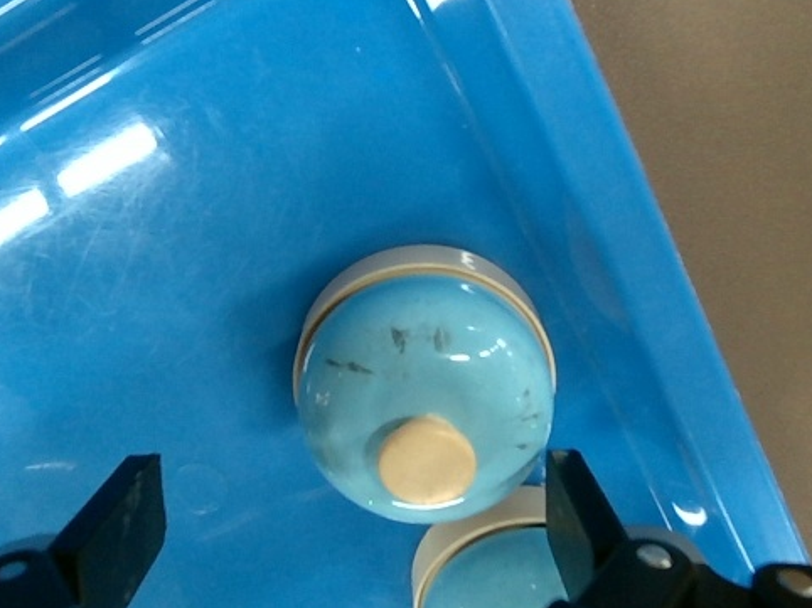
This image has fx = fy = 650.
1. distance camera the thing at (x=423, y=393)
5.2 inches.
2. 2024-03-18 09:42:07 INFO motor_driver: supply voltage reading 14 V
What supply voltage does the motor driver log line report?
The log line reports a supply voltage of 14 V.
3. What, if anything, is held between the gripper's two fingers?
The gripper isn't holding anything; its fingers are open.
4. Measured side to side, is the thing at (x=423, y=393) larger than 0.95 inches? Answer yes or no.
Yes.
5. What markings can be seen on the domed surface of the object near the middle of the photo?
Dark smudges or scuffs
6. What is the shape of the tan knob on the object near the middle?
Round
